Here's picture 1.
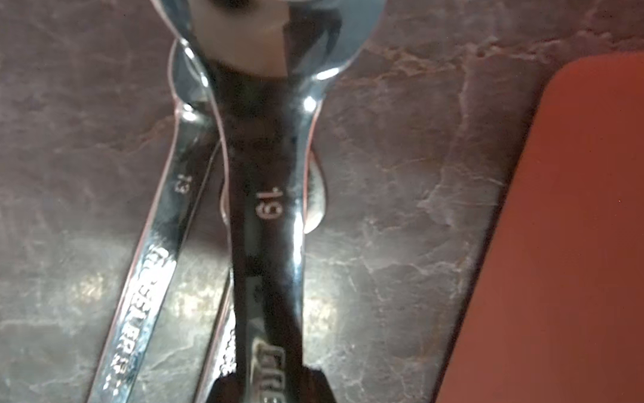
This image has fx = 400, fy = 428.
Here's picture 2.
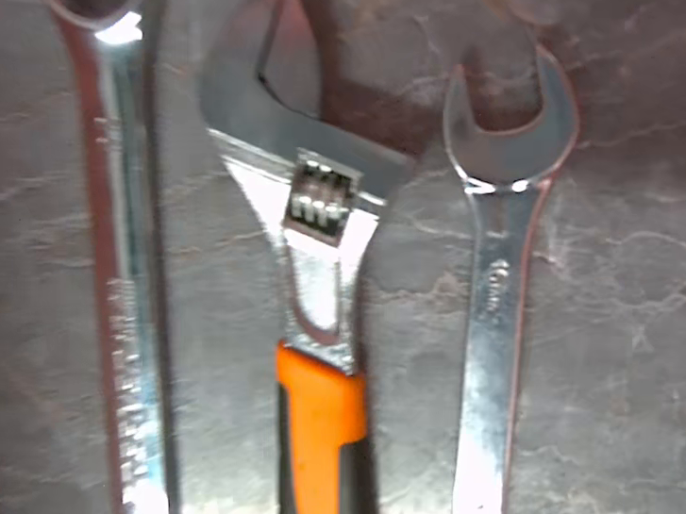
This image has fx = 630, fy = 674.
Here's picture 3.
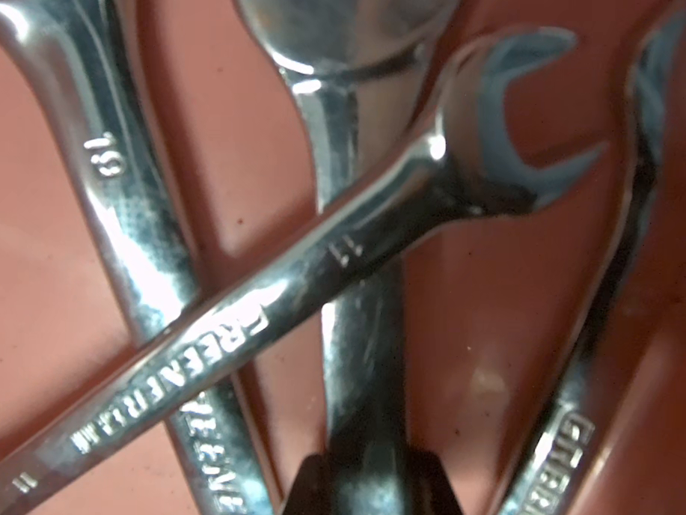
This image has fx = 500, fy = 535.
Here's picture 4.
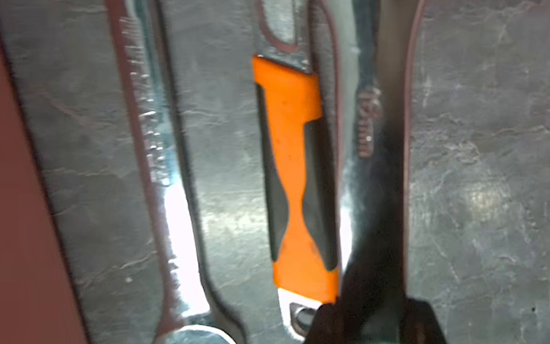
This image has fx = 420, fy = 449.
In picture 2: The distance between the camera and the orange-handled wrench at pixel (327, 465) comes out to 17.1 cm.
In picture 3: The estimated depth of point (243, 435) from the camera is 9.7 cm.
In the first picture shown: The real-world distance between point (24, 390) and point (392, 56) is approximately 14.8 cm.
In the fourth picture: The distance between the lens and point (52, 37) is 18.1 cm.
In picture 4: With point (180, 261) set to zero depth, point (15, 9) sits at -2.9 cm.
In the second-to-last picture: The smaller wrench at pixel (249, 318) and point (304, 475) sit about 2.5 cm from each other.
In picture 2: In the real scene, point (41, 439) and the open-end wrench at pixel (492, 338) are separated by 13.9 cm, point to point.
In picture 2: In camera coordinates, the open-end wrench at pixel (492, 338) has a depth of 16.7 cm.
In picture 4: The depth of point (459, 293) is 19.5 cm.
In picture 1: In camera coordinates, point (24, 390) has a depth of 12.2 cm.
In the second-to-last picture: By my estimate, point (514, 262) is 8.4 cm from the camera.
